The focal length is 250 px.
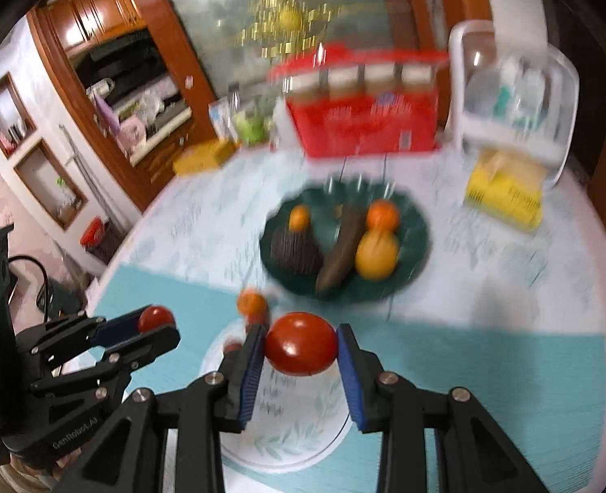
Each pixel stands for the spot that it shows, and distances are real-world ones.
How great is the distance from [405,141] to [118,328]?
0.522 m

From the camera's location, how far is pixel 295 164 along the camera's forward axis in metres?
0.534

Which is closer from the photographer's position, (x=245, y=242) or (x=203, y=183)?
(x=245, y=242)

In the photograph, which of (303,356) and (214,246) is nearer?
(303,356)

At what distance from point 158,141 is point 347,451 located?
1706 mm

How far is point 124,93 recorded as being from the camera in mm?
1315

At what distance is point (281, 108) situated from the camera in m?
0.520

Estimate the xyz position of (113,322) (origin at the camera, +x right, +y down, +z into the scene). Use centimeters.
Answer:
(-13.1, 5.0, 12.9)

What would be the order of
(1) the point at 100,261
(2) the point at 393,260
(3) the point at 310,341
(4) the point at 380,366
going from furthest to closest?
(1) the point at 100,261, (2) the point at 393,260, (3) the point at 310,341, (4) the point at 380,366

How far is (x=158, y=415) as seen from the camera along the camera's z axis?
0.057 m

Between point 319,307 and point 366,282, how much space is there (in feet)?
0.215

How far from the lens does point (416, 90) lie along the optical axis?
13.46 inches

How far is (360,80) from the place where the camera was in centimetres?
35.9

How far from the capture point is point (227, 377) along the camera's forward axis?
0.076m

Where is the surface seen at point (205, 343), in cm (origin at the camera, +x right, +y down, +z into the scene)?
(-13.6, 13.2, 30.6)

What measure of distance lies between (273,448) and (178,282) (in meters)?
0.314

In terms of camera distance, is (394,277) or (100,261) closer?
(394,277)

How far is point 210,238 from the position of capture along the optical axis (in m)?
0.445

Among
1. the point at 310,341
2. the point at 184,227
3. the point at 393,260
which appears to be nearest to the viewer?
the point at 310,341

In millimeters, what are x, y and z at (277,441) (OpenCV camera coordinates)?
(-27, 207, 204)

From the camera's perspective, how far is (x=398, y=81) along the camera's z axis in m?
0.347

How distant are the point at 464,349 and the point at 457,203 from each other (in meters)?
0.238

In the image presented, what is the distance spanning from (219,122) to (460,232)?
69.6cm
